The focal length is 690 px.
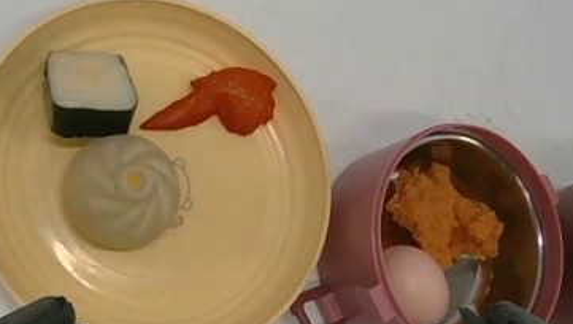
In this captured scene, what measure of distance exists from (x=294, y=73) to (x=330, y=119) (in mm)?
38

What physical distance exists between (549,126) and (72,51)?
372 mm

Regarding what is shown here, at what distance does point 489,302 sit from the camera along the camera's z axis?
1.500 feet

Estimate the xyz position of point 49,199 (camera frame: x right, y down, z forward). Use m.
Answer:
(-0.123, 0.020, 0.360)

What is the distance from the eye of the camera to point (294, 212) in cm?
41.3

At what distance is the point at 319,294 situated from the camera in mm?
406

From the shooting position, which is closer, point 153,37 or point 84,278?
point 84,278

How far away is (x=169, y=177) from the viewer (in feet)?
1.181

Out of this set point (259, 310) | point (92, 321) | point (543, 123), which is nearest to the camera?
point (92, 321)

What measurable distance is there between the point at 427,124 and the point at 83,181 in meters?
0.252

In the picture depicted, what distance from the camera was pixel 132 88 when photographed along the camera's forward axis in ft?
1.187

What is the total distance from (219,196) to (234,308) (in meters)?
0.066

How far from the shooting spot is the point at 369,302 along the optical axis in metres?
0.371

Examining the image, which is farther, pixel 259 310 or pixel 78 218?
pixel 259 310

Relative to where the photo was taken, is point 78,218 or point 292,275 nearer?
point 78,218

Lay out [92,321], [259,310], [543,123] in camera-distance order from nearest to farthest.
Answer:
1. [92,321]
2. [259,310]
3. [543,123]

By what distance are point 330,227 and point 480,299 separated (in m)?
0.116

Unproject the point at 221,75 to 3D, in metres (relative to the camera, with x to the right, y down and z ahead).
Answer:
(-0.038, -0.049, 0.408)

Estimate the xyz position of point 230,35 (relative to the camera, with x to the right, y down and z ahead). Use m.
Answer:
(-0.032, -0.072, 0.411)

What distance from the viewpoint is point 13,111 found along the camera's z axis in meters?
0.355

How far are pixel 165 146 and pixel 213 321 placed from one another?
0.103m

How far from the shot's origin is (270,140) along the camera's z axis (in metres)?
0.425

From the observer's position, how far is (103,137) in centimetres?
36.4
